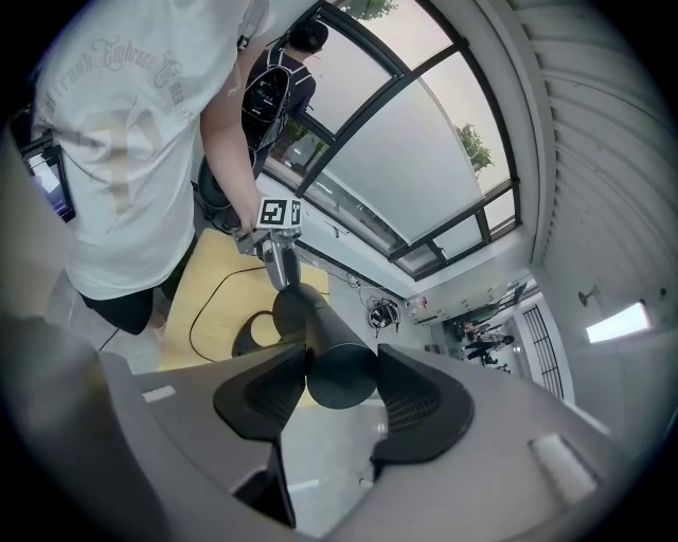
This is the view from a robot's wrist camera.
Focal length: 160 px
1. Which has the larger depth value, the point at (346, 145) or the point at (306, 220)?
point at (306, 220)
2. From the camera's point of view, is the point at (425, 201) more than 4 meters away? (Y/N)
N
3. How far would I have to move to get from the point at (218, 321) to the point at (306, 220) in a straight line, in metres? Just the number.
1.42
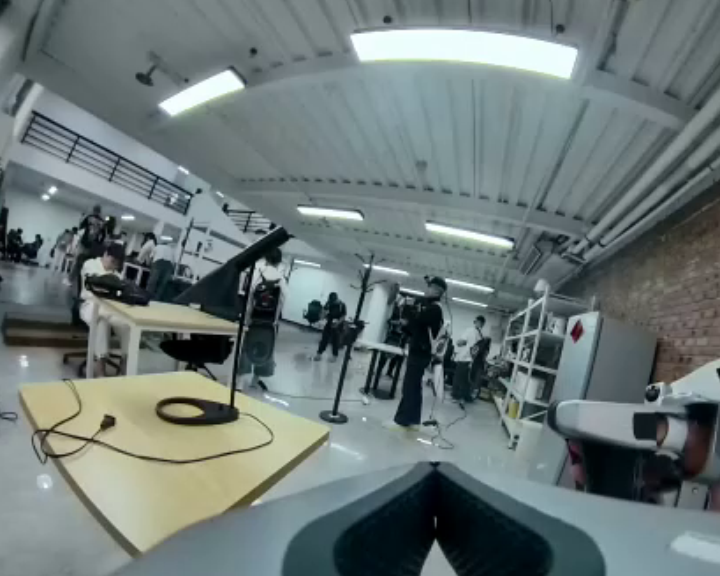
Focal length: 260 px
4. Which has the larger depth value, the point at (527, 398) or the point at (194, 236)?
point at (194, 236)
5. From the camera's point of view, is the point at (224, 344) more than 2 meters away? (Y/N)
Y
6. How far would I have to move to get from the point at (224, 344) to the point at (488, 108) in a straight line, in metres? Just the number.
3.06
